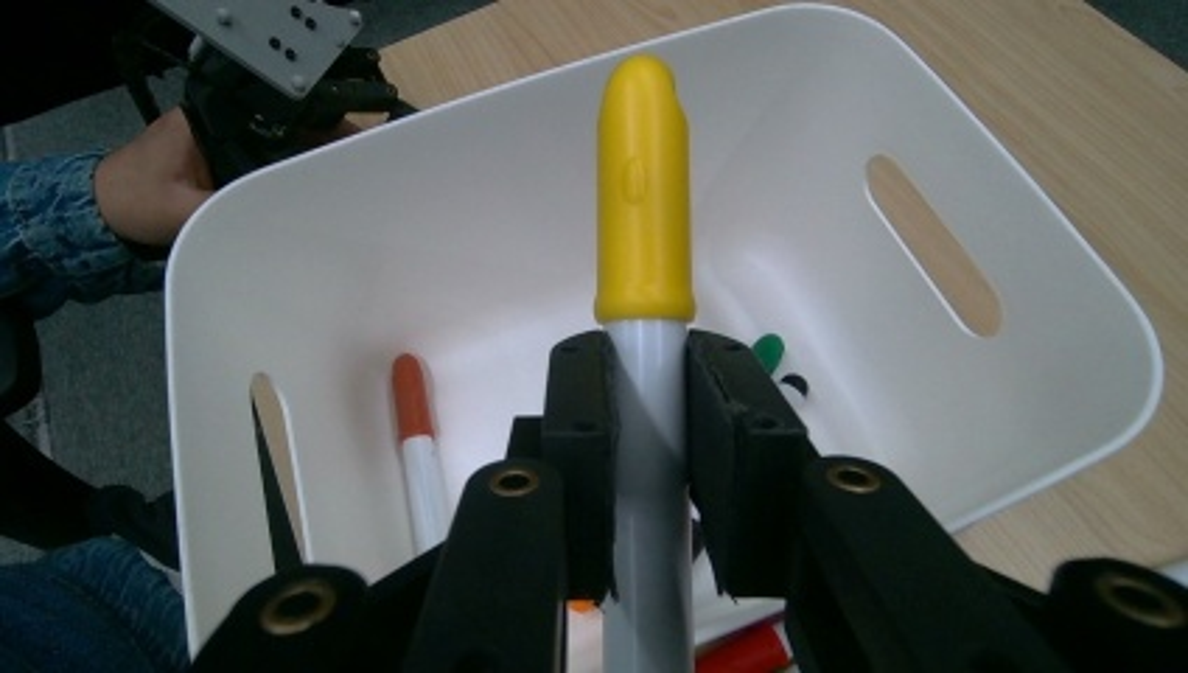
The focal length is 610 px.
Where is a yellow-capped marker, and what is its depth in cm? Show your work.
Pixel: (645, 197)
Endpoints: (598, 187), (687, 187)
Apparent size = 687 − 598 = 89 px
Real size ≈ 1.5 cm
Depth = focal length × real size ÷ apparent size = 610 × 1.5 ÷ 89 = 10.3 cm
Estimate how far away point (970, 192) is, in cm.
20.1
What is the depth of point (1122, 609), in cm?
5.2
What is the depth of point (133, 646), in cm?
32.9
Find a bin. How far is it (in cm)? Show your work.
Pixel: (1122, 307)
Endpoints: (168, 377), (1079, 236)
Apparent size = √((1079 − 168)² + (377 − 236)²) = 922 px
Real size ≈ 26.5 cm
Depth = focal length × real size ÷ apparent size = 610 × 26.5 ÷ 922 = 17.5 cm
